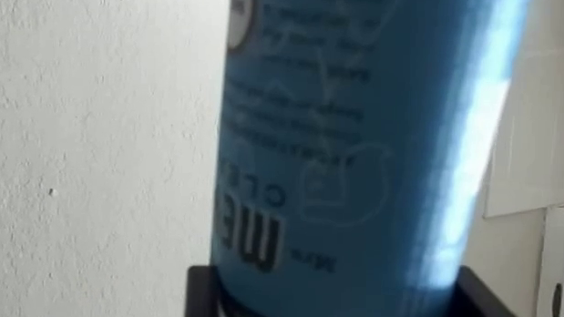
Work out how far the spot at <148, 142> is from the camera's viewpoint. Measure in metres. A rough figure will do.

0.57

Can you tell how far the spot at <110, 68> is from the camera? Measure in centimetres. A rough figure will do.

54

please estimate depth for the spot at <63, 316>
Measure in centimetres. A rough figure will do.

52

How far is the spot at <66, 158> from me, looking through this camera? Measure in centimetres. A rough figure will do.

51

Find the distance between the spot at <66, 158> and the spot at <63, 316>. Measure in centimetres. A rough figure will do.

13

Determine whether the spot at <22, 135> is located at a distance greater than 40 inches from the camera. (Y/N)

N.

